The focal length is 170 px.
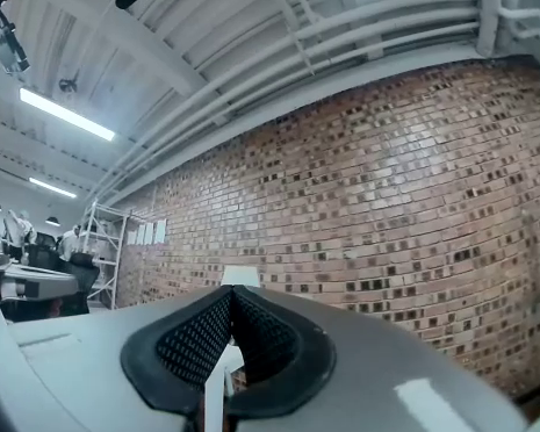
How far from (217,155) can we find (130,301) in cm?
227.0

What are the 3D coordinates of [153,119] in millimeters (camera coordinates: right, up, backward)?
(-1570, 1356, -1863)

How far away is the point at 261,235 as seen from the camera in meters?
1.25

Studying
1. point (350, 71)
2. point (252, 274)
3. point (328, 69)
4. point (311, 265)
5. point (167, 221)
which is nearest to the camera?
point (252, 274)

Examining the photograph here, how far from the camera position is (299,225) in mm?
1154

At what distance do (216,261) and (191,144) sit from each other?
1624 millimetres

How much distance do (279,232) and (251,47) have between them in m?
1.74

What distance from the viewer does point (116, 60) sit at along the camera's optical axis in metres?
0.96

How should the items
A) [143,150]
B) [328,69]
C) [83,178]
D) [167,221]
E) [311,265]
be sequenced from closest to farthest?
[311,265] < [328,69] < [167,221] < [143,150] < [83,178]

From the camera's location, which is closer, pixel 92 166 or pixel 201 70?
pixel 201 70

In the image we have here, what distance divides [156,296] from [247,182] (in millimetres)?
1582

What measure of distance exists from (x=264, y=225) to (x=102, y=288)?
280.4cm

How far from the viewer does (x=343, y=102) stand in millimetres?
1214

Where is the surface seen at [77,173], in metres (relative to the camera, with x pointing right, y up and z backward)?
(-4.149, 0.859, -2.325)

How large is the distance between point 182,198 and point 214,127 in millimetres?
967

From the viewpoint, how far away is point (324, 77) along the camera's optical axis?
1364 millimetres

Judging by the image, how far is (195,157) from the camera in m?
1.90

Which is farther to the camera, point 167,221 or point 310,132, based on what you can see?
point 167,221

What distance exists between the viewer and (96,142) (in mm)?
1971

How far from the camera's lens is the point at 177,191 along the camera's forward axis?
1884 mm

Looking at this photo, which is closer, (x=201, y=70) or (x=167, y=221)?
(x=201, y=70)

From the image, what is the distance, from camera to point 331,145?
3.882ft

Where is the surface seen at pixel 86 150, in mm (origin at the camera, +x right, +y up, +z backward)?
(-3478, 1232, -2078)
